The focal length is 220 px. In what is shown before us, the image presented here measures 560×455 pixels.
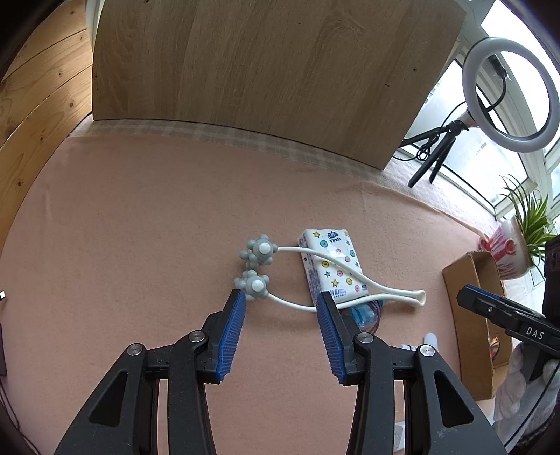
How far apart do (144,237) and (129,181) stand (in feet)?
0.270

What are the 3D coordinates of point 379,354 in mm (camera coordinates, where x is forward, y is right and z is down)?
(65, 36, 42)

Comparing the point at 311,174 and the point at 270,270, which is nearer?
the point at 270,270

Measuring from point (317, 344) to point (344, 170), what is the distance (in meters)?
0.266

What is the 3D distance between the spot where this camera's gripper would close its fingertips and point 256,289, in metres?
0.025

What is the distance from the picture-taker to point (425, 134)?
35.2 centimetres

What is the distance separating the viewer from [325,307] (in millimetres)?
101

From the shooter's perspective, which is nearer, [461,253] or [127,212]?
[127,212]

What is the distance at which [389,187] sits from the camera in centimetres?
35.5

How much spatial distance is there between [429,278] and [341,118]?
11.28 inches

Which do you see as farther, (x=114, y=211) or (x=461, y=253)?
(x=461, y=253)

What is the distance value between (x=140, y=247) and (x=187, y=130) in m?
0.192

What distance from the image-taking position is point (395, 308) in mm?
229

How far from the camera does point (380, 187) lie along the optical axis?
324 millimetres

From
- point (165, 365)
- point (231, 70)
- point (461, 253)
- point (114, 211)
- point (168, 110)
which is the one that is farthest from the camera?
point (461, 253)

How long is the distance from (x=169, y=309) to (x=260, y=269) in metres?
0.093

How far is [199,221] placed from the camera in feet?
0.674

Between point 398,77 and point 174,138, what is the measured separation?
13.84 inches

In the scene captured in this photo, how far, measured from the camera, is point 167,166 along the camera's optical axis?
0.226 meters

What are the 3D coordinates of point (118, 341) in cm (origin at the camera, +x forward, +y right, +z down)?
(12.7, -13.7, 8.6)

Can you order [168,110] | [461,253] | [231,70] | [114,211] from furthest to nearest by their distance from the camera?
[461,253], [168,110], [231,70], [114,211]

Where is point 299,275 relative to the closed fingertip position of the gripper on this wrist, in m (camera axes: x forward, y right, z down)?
(0.081, 0.019, 0.002)

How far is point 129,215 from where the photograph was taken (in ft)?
0.598

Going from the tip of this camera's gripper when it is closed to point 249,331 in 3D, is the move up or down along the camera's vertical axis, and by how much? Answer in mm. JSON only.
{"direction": "down", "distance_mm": 45}

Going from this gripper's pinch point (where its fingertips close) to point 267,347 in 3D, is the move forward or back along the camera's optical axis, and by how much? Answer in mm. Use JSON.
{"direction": "forward", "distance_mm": 38}

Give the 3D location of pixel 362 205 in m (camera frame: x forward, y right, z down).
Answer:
(0.296, 0.118, -0.049)

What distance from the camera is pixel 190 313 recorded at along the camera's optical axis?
163 millimetres
